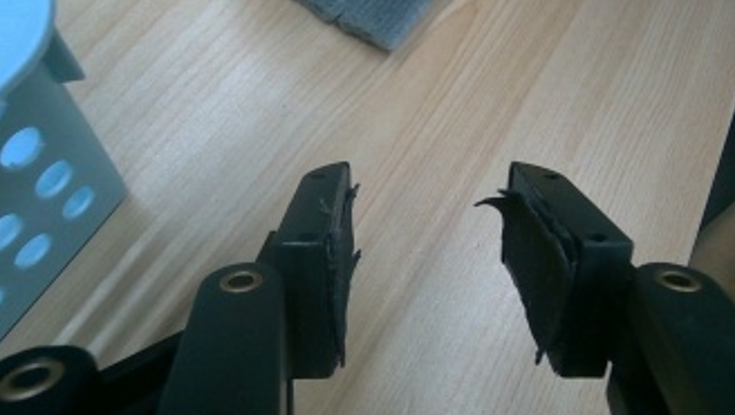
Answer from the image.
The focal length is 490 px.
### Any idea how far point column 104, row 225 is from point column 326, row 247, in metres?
0.098 m

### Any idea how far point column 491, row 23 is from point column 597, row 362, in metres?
0.157 m

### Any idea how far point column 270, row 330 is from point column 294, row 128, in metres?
0.112 m

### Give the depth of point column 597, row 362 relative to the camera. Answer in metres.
0.081 m

